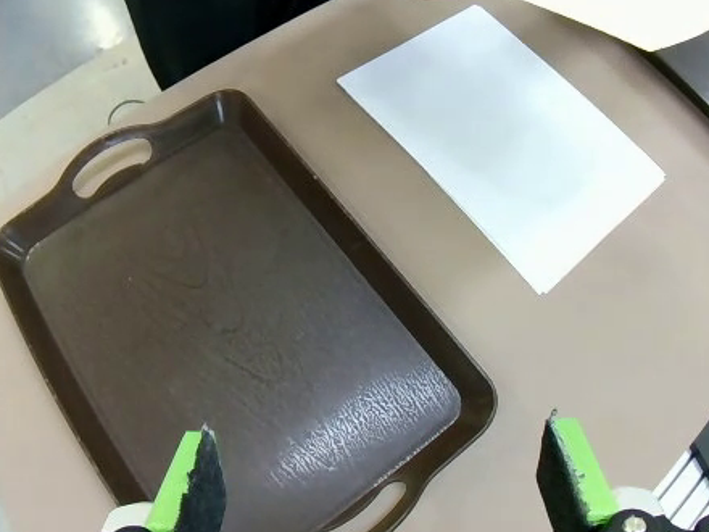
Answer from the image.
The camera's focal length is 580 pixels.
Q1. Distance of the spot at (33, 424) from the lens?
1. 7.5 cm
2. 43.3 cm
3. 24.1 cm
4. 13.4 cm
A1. 2. 43.3 cm

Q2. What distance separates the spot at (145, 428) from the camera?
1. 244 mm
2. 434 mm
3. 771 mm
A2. 2. 434 mm

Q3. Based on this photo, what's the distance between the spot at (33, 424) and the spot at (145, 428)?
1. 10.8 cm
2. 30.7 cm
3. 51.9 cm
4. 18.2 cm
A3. 1. 10.8 cm

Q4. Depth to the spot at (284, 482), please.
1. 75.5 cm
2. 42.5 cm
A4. 2. 42.5 cm

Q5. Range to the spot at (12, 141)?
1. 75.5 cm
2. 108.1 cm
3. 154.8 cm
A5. 3. 154.8 cm

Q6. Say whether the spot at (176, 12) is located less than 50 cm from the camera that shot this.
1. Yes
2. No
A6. 2. No

